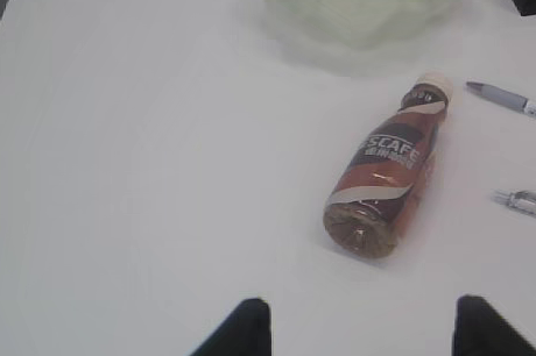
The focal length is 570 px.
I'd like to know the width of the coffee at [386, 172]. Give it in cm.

5.4 cm

